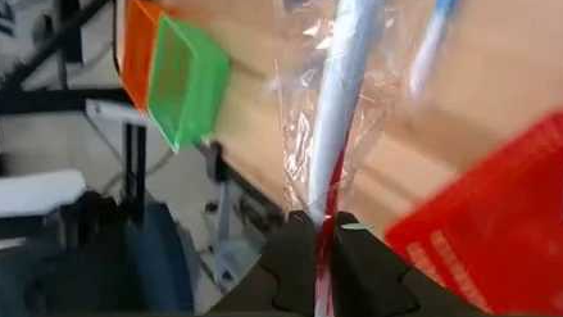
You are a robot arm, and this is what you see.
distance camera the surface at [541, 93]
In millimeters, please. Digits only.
263
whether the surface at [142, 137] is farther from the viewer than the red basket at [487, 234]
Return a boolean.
True
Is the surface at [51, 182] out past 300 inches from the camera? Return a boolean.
False
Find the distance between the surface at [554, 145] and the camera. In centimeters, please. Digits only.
24.0
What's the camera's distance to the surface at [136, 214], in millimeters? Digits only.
864
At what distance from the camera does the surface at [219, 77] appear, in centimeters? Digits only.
54.0
